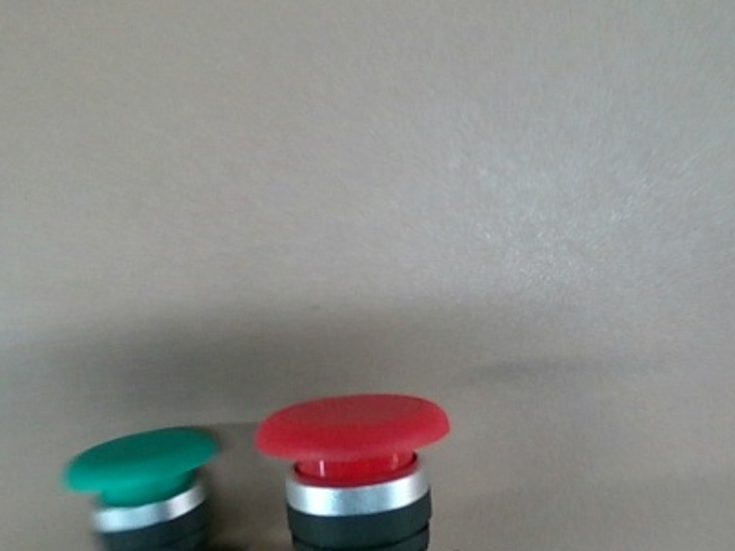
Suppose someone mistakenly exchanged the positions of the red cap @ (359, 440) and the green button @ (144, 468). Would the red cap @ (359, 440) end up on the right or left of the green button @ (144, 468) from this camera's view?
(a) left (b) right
(a)
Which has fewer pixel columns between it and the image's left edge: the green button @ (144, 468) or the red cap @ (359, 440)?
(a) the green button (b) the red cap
(a)
